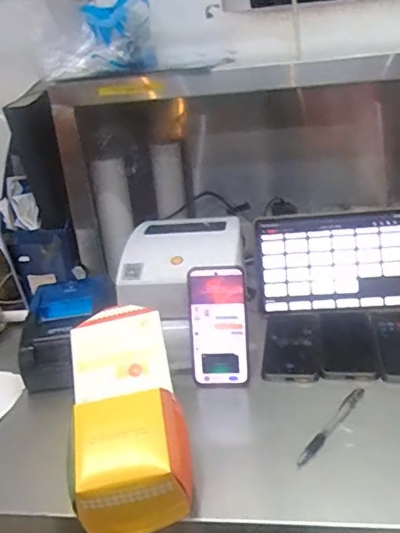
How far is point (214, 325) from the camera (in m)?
0.725
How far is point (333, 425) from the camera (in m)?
0.639
